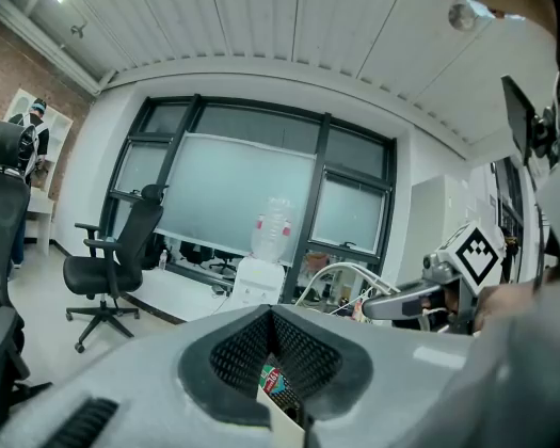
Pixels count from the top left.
Distance from point 179,129 to point 157,216 in cm?
=> 131.8
Need to know the nearer one: point 415,235 or point 162,188.
=> point 162,188
Camera-to-point 148,296 range in cm?
=> 120.0
